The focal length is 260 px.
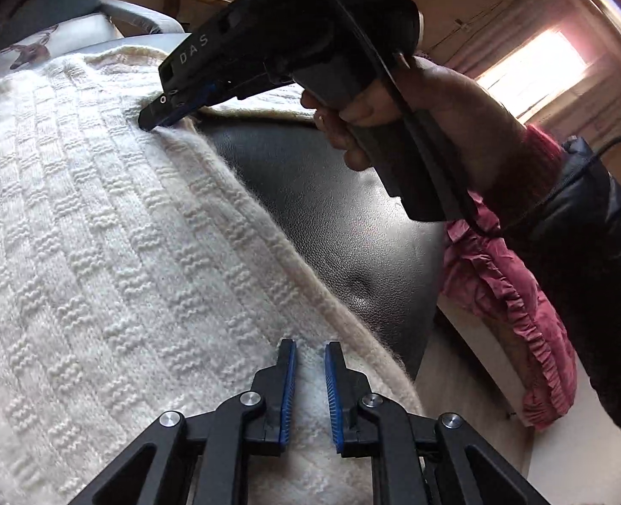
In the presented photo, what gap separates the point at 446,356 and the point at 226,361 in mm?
1317

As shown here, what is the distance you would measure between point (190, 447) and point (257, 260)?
9.7cm

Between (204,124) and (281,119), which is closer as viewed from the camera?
(204,124)

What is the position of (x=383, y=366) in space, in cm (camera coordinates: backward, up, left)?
(-12.2, -5.8, -3.8)

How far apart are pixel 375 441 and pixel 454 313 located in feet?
3.709

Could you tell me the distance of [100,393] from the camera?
0.066m

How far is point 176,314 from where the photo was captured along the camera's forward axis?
10.2cm

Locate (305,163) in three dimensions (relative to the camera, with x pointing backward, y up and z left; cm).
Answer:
(-22.1, 7.9, 0.5)

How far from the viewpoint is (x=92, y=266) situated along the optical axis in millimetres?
89

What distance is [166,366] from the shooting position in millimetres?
89

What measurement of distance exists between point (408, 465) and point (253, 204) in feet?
0.495

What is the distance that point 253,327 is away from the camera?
117mm

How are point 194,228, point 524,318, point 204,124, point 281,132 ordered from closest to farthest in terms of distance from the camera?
point 194,228, point 204,124, point 281,132, point 524,318

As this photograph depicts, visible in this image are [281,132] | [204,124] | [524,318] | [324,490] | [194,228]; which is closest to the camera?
[324,490]

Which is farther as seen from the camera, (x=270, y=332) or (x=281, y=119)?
(x=281, y=119)

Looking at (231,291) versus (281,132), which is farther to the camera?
(281,132)

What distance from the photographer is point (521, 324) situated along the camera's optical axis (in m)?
0.760

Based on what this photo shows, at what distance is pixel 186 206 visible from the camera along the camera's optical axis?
132mm

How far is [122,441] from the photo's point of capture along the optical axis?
61 mm

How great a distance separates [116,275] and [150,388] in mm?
52

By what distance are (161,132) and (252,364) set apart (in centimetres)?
16.6

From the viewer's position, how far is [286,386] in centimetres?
8.4

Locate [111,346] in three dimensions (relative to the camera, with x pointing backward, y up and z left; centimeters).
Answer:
(-7.9, -3.7, 8.3)
